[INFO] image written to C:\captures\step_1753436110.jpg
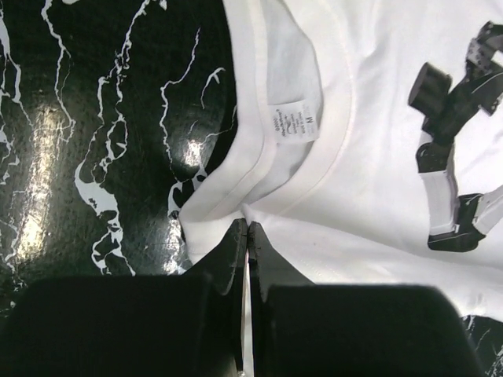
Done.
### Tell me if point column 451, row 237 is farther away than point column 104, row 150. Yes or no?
Yes.

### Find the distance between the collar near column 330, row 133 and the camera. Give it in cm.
Depth: 22.4 cm.

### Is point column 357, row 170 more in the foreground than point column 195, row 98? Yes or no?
No.

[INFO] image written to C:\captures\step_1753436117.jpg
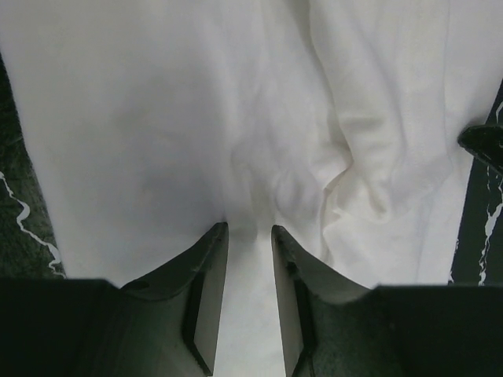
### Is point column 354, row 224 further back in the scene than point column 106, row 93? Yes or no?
Yes.

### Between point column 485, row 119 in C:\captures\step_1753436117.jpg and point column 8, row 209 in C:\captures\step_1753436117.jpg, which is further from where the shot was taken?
The farther one is point column 485, row 119 in C:\captures\step_1753436117.jpg.

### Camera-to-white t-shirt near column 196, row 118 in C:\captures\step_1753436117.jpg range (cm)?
I'd say 12.6 cm.

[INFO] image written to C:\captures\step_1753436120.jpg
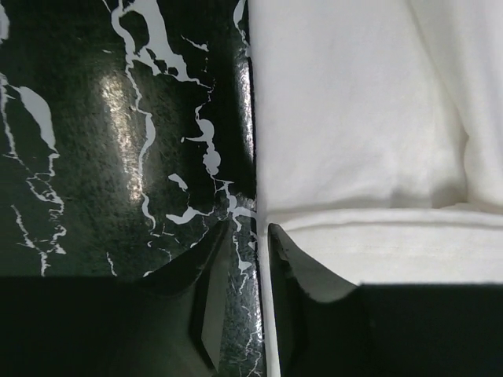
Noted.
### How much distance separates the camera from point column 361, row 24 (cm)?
It's roughly 13.0 cm from the lens.

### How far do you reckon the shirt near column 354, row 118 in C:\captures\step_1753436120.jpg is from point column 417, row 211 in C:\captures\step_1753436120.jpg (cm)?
I'd say 6.2 cm.

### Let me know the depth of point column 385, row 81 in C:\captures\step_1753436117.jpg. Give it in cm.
The camera is 13.3 cm from point column 385, row 81 in C:\captures\step_1753436117.jpg.

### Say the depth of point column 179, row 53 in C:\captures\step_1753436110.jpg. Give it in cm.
That's 18.0 cm.

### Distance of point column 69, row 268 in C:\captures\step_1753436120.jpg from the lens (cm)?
16.5 cm or so.

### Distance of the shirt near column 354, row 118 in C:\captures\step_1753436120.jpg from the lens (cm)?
Looks like 14.8 cm.

